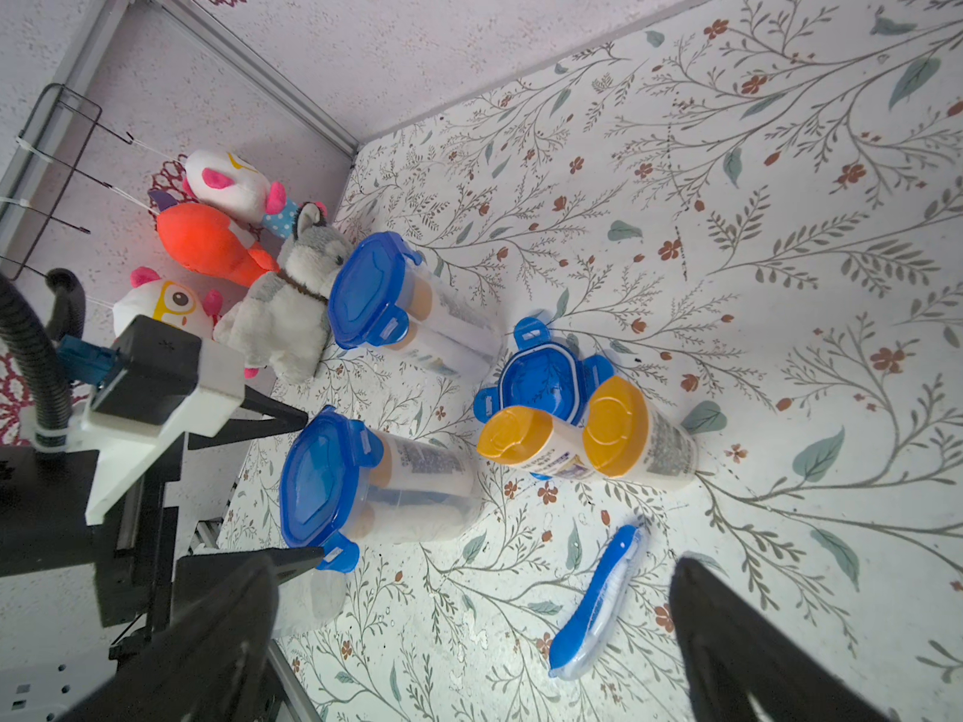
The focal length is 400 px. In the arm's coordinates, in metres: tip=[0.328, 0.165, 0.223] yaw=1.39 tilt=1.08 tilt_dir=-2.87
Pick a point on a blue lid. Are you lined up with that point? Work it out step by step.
Blue lid: pixel (336, 447)
Going straight down, the gripper lands at: (701, 576)
Gap right in the image: about -0.170 m
Gap up in the image: about 0.068 m
Image right, in the arm's axes = (cos(yaw), sin(yaw)) = (cos(1.39), sin(1.39)) = (0.180, 0.984)
Image up, in the arm's axes = (-sin(yaw), cos(yaw)) = (-0.984, 0.180)
Move = gap right * image right + gap up * image up = -0.170 * (0.180, 0.984) + 0.068 * (-0.984, 0.180) = (-0.098, -0.155) m
Goal = tip + move = (0.328, 0.165) + (-0.098, -0.155) = (0.230, 0.010) m
Distance to move = sqrt((-0.098)^2 + (-0.155)^2) = 0.183 m
Lined up (within 0.02 m)? 0.183 >= 0.02, so no
